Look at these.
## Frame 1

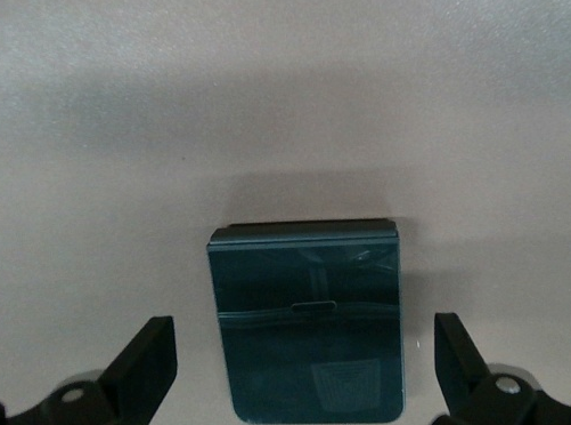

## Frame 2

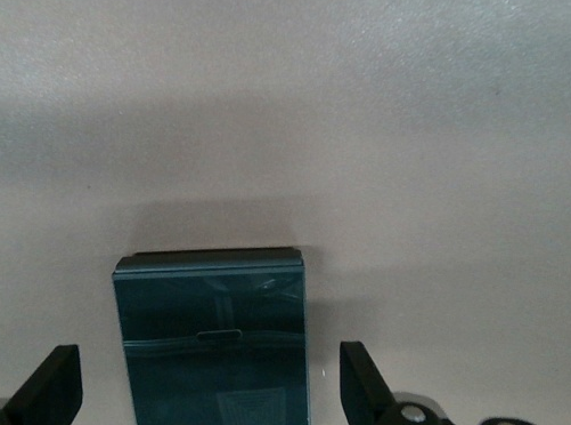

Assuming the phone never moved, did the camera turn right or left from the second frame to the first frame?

left

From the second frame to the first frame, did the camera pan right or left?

left

